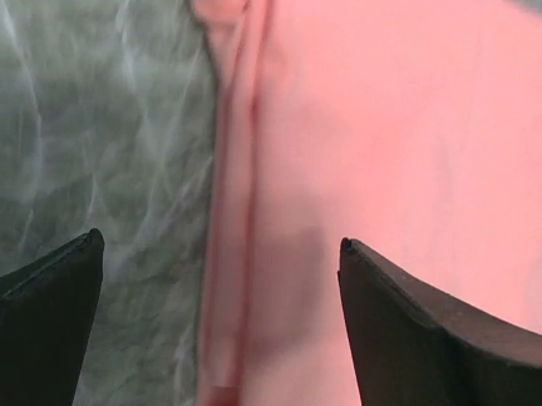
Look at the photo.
How far ahead of the fingertips is the cloth at column 398, row 110, measured along the gripper's pointing direction in cm? Number only.
=> 7.7
If the gripper were to line up with the cloth at column 398, row 110, would it shift left or right?
=> right
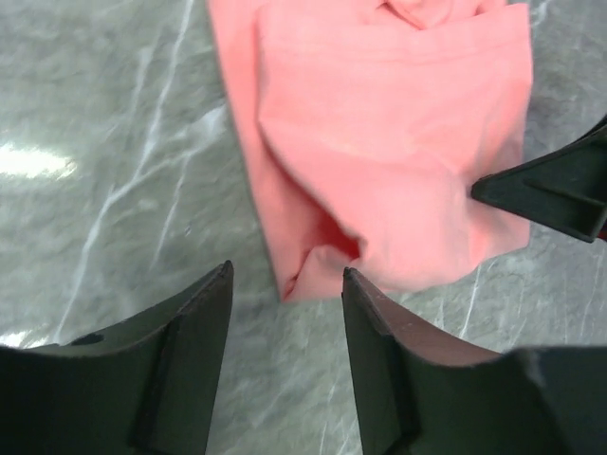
How far ahead of the fingertips is the cloth at column 374, row 106, measured along the gripper's pointing direction in cm? Number only.
=> 13.0
If the gripper were to line up with the cloth at column 374, row 106, would it shift left or right?
=> right
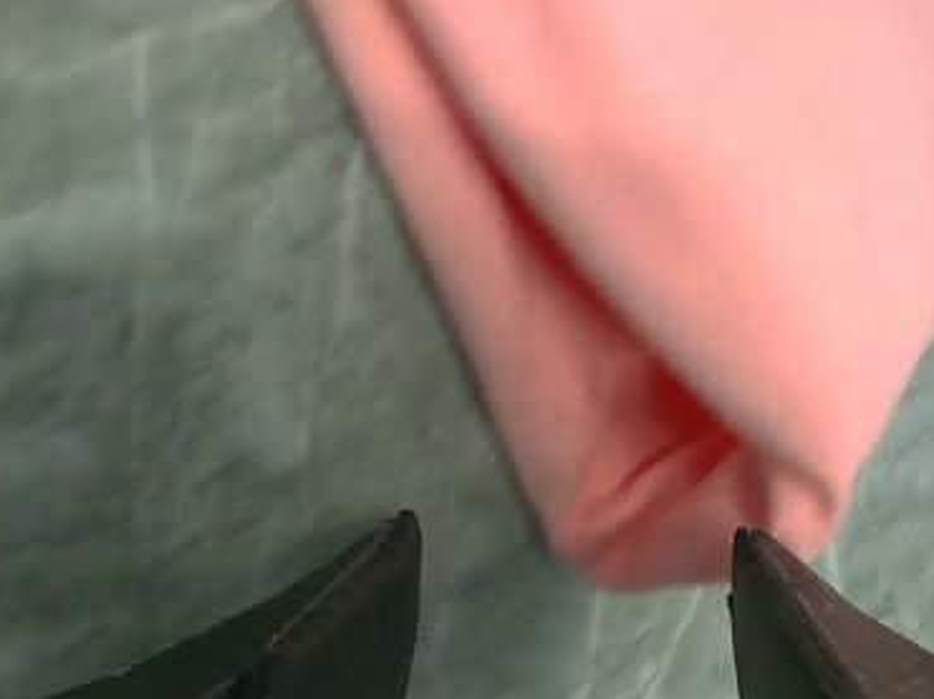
How far ahead of the fingertips is the cloth at column 720, row 92, measured along the gripper's pointing direction in cm? Number only.
=> 4.4
If the gripper were to line up with the cloth at column 720, row 92, would it shift left or right?
=> right
